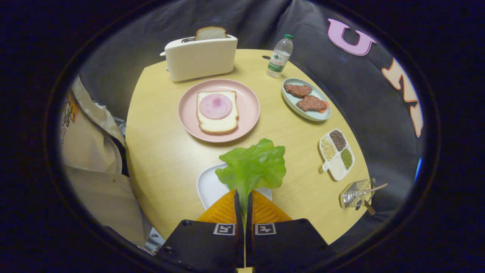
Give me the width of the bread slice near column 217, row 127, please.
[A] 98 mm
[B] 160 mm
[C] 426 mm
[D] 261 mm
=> A
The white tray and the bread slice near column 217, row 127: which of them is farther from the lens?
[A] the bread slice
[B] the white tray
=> A
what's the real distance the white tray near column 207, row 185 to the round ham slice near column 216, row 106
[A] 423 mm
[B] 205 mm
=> B
